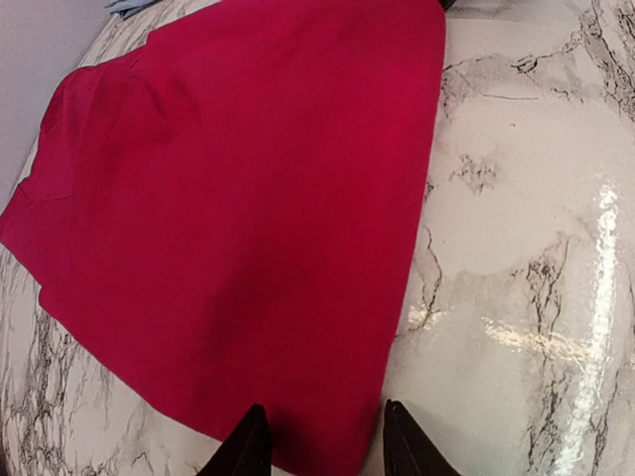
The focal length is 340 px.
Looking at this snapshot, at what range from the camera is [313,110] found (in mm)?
125

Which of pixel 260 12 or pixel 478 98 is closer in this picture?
pixel 478 98

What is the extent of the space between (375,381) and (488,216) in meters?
0.064

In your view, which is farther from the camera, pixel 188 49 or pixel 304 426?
pixel 188 49

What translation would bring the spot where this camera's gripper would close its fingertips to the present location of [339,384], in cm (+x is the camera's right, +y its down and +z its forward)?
(0.4, -1.0, 0.4)

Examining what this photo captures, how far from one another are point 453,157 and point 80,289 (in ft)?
0.647

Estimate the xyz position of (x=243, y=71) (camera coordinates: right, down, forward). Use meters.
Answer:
(-0.040, -0.086, 0.149)

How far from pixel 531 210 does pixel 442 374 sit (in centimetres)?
6.1

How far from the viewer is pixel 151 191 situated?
0.153 metres

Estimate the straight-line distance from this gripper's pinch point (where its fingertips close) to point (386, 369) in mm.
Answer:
24

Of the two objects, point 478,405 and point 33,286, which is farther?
point 33,286

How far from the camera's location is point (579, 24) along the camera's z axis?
0.104 metres

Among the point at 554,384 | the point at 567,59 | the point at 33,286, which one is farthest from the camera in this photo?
the point at 33,286

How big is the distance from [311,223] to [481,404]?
8.1cm

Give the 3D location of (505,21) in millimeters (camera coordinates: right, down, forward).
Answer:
(87, -107, 120)

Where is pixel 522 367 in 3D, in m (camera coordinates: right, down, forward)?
(0.060, 0.037, 0.085)

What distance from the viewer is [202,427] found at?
106 mm

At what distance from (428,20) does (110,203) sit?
19.0 centimetres

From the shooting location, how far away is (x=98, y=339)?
0.447ft

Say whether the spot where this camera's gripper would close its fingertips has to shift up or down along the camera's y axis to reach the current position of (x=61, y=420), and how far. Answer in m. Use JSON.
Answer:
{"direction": "down", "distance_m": 0.069}

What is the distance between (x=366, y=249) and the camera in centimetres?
10.5

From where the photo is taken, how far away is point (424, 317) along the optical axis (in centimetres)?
10.1

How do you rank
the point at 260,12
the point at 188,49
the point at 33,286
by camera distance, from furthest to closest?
the point at 33,286
the point at 188,49
the point at 260,12

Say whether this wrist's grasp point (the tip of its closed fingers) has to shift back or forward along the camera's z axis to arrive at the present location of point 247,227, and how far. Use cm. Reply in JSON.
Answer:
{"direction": "forward", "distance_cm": 2.6}

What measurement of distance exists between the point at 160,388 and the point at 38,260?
0.183 m

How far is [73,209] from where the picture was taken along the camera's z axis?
0.585 ft

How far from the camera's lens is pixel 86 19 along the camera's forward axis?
365mm
